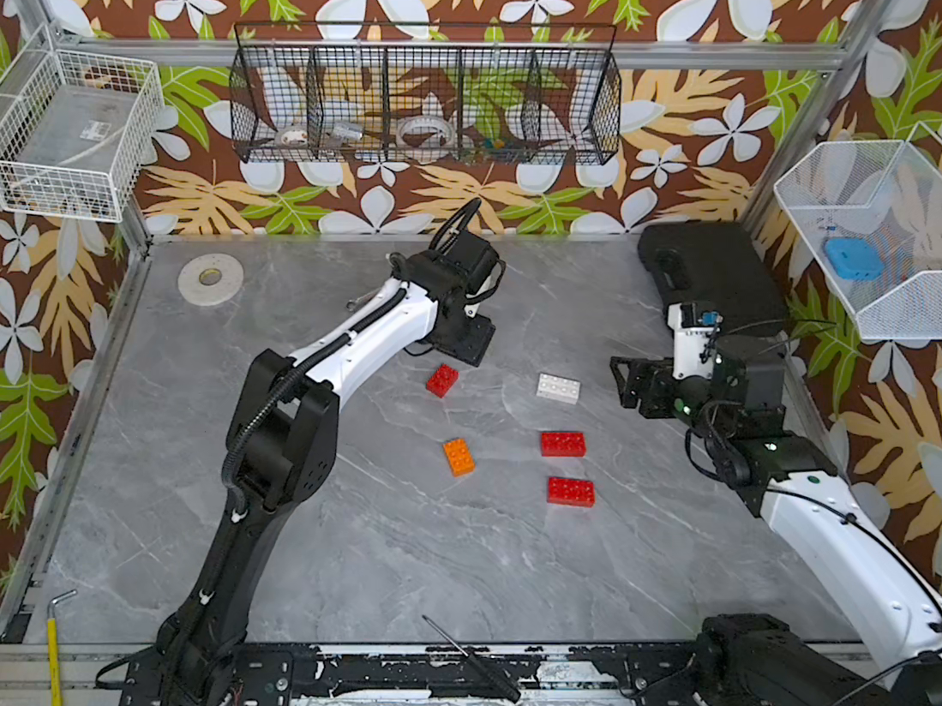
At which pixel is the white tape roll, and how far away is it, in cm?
(207, 278), 115.7 cm
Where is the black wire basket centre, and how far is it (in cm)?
(388, 91), 98.3 cm
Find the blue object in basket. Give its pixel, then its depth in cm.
(855, 258), 83.6 cm
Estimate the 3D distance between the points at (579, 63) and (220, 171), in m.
0.65
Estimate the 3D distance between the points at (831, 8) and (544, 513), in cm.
84.0
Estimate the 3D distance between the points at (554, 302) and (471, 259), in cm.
41.2
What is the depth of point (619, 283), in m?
1.17
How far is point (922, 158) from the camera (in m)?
0.81
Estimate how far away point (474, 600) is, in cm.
82.3
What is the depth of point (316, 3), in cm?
90.8
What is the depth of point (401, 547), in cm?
86.4
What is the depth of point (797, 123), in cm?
105.1
